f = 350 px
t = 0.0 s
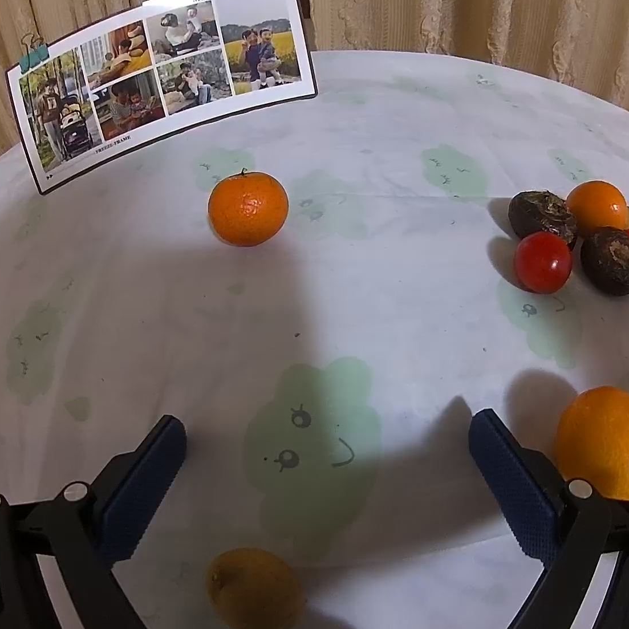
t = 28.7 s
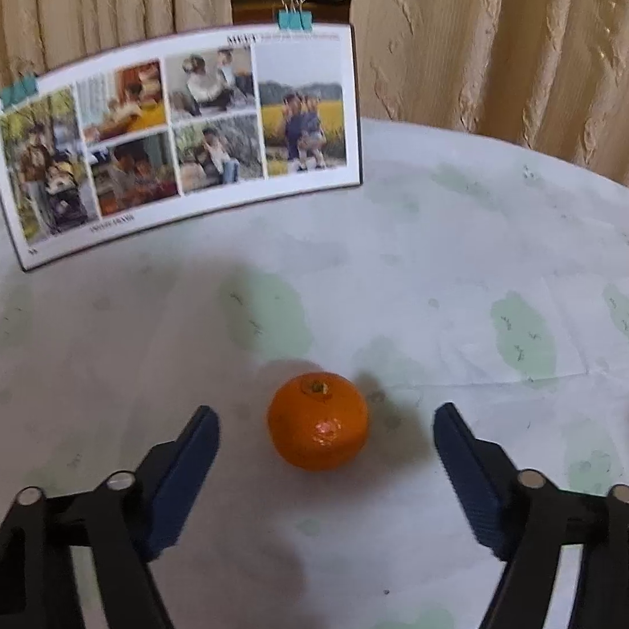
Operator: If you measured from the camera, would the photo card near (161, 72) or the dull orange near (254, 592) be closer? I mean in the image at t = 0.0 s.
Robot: The dull orange.
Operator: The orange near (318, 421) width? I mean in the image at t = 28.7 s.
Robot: 3.8 cm.
